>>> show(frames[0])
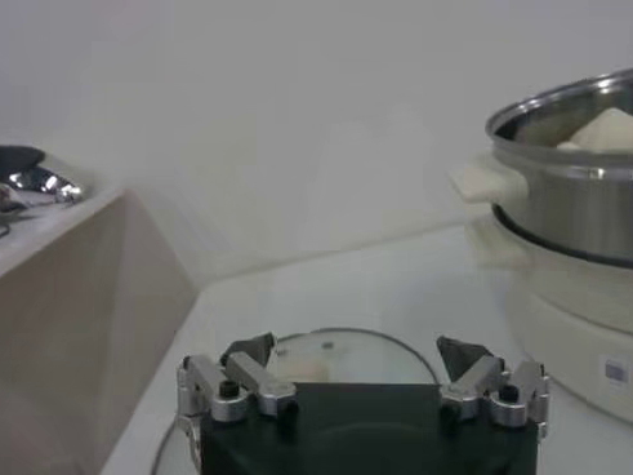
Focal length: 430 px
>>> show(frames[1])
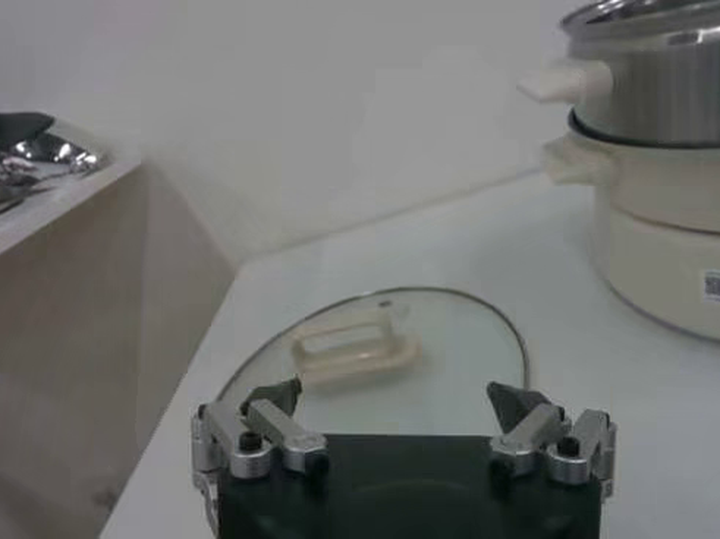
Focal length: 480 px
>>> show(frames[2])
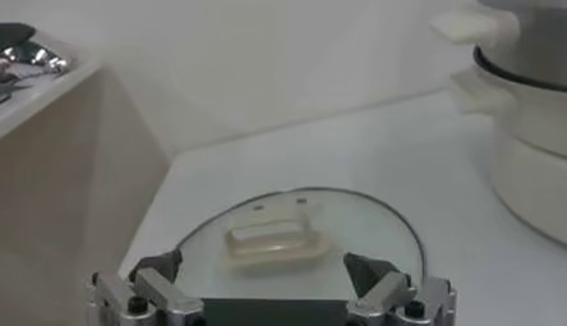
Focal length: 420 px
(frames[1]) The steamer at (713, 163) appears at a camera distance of 26.1 cm.
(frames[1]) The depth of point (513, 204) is 61.8 cm.
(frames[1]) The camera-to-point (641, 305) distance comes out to 36.3 cm.
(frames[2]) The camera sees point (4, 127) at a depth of 46.3 cm.
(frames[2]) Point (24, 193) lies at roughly 84.1 cm from the camera.
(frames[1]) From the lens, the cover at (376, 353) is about 39.1 cm away.
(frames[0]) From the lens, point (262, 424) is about 14.3 cm away.
